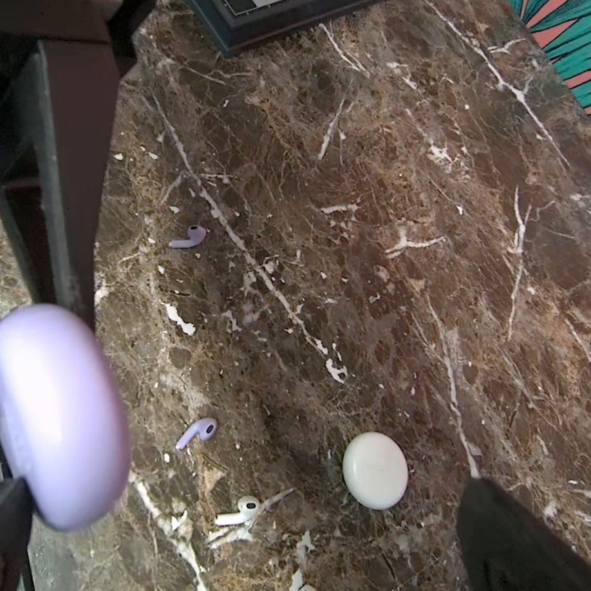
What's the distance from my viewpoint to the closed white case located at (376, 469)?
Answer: I'd estimate 0.324 m.
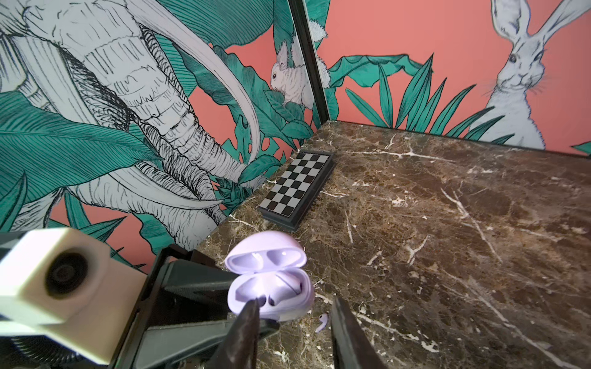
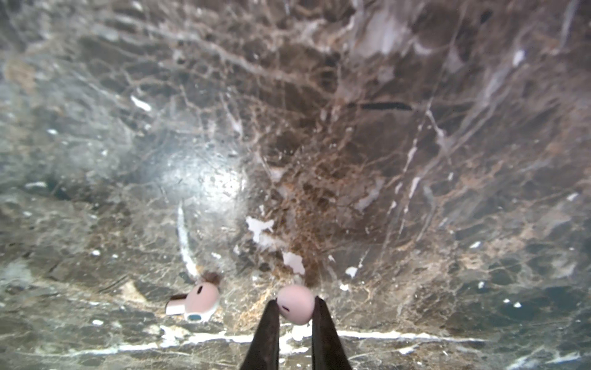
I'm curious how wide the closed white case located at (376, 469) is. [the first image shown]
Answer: About 0.051 m across.
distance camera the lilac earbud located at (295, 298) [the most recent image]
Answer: About 0.085 m from the camera.
